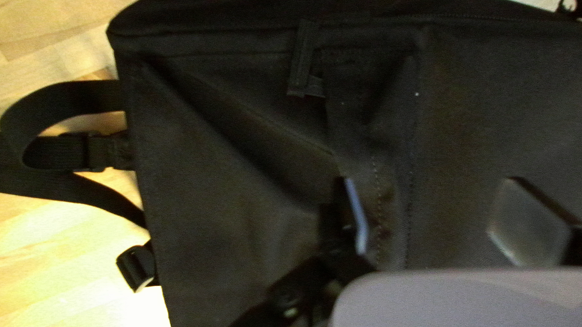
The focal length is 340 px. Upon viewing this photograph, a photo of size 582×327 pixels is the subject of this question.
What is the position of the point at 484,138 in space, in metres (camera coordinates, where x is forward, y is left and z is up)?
(0.252, -0.142, 0.018)

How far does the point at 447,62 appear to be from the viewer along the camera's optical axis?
240 mm

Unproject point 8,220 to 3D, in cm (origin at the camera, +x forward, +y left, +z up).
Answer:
(30.3, 25.2, -5.1)

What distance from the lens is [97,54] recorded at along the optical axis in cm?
27.6

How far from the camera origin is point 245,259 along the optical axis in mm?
278

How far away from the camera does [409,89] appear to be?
243 millimetres

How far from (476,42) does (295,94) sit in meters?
0.13

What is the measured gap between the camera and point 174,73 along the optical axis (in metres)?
0.25

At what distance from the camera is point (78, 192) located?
29.2 centimetres

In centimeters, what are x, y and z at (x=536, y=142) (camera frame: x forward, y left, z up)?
(25.4, -18.1, 1.5)

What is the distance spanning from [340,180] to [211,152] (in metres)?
0.14

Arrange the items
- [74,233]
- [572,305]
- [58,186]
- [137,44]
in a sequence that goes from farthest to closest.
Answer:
[74,233], [58,186], [137,44], [572,305]

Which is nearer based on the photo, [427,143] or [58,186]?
[427,143]

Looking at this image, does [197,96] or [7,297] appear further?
[7,297]

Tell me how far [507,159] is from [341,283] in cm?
21.9

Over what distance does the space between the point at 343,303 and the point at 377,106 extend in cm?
19.3

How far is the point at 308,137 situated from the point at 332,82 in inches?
1.68

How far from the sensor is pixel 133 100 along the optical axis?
0.835 feet

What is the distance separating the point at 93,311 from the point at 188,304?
12.6cm

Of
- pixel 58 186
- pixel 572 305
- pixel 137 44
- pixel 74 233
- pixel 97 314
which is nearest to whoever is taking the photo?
pixel 572 305

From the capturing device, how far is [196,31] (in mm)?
240

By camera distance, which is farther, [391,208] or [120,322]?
[120,322]

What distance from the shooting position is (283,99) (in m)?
0.25
